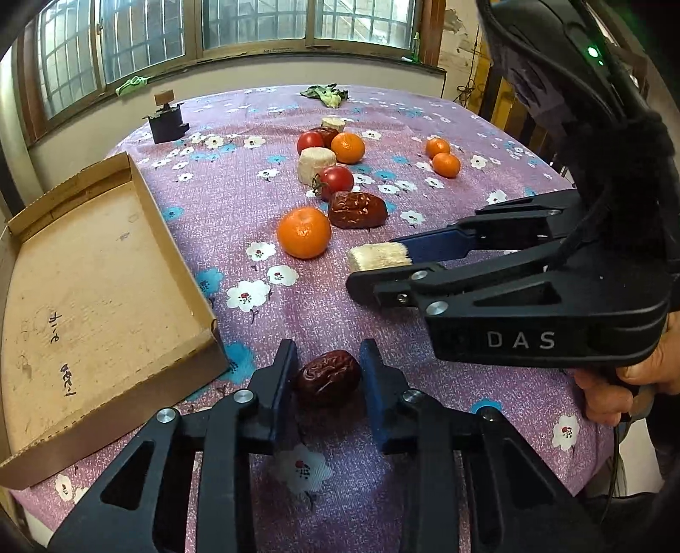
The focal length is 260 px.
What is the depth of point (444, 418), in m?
0.065
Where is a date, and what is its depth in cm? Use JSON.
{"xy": [328, 378], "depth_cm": 10.3}
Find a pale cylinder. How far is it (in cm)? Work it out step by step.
Location: (378, 256)
Opposite edges: (348, 259), (407, 252)
Span in pixels = √((407 - 348)² + (259 - 252)²) = 59 px
Real span ≈ 3.4 cm
Distance = focal length · real span / span in pixels = 260 · 3.4 / 59 = 15.0 cm
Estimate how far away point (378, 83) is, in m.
1.114
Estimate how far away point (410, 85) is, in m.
1.128
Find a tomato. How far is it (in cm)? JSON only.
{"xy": [335, 182], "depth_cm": 19.8}
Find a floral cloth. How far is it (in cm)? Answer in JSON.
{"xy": [425, 106], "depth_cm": 54.2}
